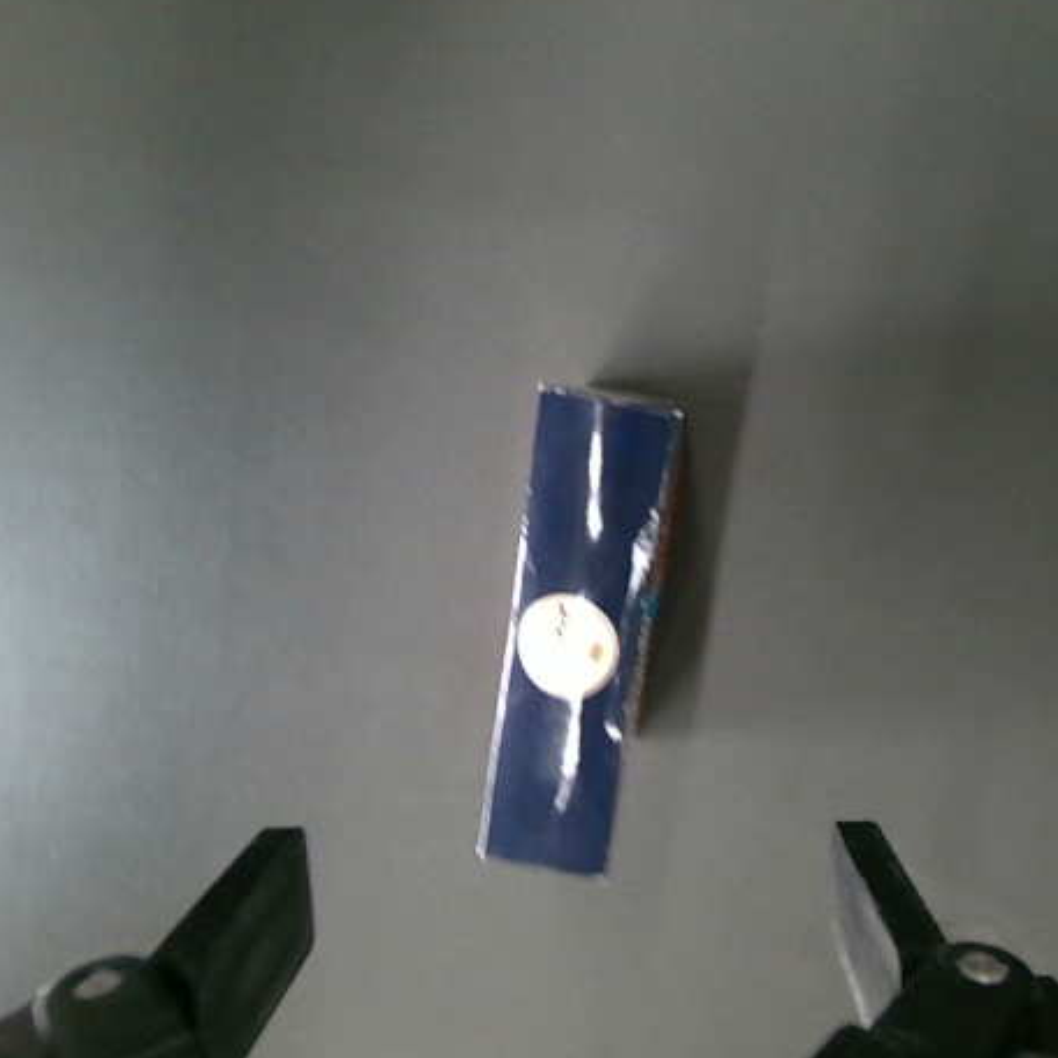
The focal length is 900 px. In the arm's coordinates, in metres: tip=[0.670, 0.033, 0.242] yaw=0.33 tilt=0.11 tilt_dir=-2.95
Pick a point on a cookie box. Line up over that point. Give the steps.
Cookie box: at (581, 629)
Going straight down, the gripper lands at: (626, 659)
Error right in the picture ~ -0.013 m
Error up in the picture ~ 0.010 m
Picture right, in the arm's axes = (cos(yaw), sin(yaw)) = (cos(0.33), sin(0.33)) = (0.946, 0.324)
Picture up, in the arm's axes = (-sin(yaw), cos(yaw)) = (-0.324, 0.946)
Move = error right * picture right + error up * picture up = -0.013 * (0.946, 0.324) + 0.010 * (-0.324, 0.946) = (-0.016, 0.005) m
New position = tip + move = (0.670, 0.033) + (-0.016, 0.005) = (0.654, 0.038) m
Distance to move = sqrt((-0.016)**2 + 0.005**2) = 0.017 m
Lined up before the move (within 0.02 m)? 0.017 < 0.02, so yes
